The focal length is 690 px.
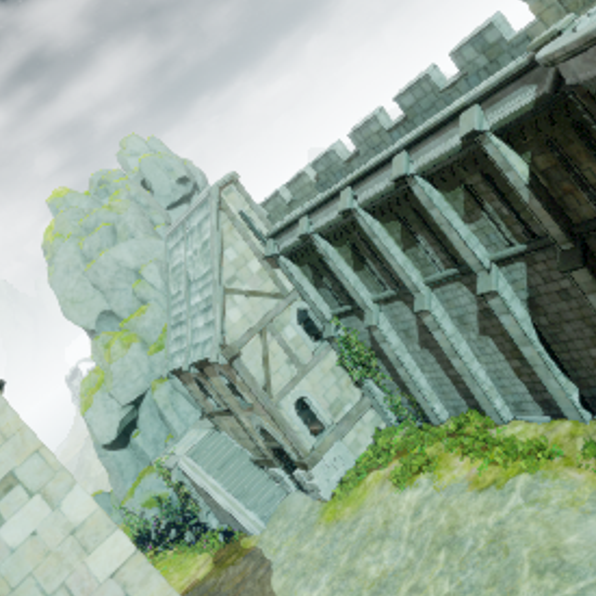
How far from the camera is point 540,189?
1836 cm

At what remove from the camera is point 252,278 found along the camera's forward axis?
31410mm

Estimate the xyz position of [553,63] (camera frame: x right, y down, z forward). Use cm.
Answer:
(518, -473, 1325)

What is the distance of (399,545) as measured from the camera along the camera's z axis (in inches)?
959

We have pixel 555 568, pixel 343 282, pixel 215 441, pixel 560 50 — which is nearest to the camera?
pixel 560 50

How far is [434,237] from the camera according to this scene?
2326 centimetres

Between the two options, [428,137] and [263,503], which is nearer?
[428,137]

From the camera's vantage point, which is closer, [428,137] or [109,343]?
[428,137]

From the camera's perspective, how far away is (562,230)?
18.4 m

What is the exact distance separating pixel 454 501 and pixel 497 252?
797 centimetres

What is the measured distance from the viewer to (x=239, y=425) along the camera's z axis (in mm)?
35352

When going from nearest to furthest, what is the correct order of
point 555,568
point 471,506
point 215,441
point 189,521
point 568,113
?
1. point 568,113
2. point 555,568
3. point 471,506
4. point 215,441
5. point 189,521

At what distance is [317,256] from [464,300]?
25.1 ft

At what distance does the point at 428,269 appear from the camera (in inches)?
971

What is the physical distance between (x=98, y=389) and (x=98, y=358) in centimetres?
189

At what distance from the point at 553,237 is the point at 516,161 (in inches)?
92.1

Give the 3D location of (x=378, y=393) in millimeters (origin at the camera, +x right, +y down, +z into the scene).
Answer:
(3564, 3869, 32074)

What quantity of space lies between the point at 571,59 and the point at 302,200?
2268cm

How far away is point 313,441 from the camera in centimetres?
3138

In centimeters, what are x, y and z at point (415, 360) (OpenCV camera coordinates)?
(468, 224, 2868)

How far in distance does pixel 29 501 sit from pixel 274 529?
24.2m

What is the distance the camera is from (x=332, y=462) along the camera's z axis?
1224 inches

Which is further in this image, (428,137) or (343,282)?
(343,282)
